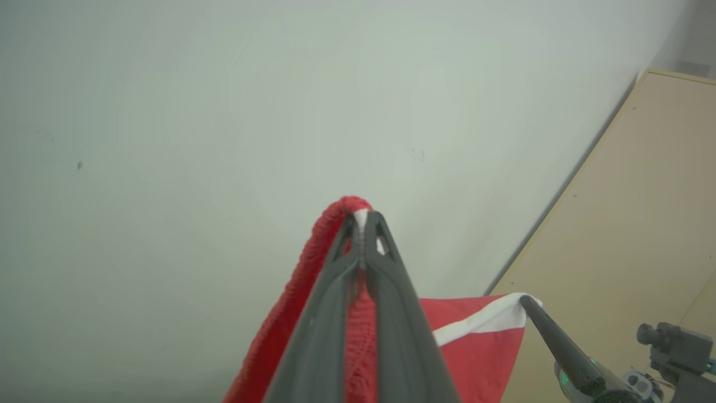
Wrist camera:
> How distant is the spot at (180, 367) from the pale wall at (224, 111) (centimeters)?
45.4 cm
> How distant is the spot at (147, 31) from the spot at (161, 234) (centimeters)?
25.1 cm
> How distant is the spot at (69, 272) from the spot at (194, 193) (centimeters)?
17.6 cm
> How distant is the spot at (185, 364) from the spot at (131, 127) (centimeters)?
41.7 cm
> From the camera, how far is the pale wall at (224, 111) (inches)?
14.2 in
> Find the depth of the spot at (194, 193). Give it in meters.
0.381 m
